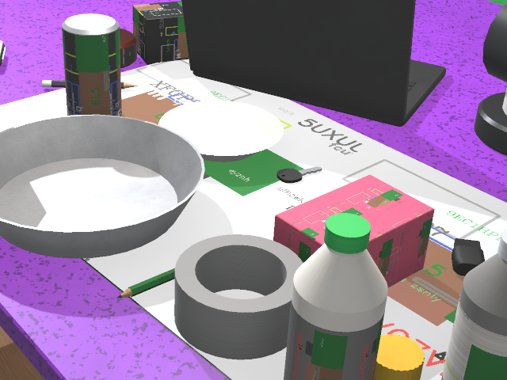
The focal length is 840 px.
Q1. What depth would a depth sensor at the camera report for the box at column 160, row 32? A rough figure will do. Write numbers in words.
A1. Forty-six inches.

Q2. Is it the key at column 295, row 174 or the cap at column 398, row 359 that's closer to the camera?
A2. The cap.

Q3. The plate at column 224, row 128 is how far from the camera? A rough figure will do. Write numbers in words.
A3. Forty inches.

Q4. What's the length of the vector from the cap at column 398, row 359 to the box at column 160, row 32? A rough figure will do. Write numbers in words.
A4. Twenty-seven inches.

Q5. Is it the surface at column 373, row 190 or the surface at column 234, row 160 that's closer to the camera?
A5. The surface at column 373, row 190.

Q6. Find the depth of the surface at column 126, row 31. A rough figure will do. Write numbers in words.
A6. Forty-eight inches.

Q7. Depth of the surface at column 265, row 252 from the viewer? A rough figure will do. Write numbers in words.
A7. Twenty-eight inches.

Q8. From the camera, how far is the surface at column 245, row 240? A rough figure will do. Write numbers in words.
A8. Twenty-nine inches.

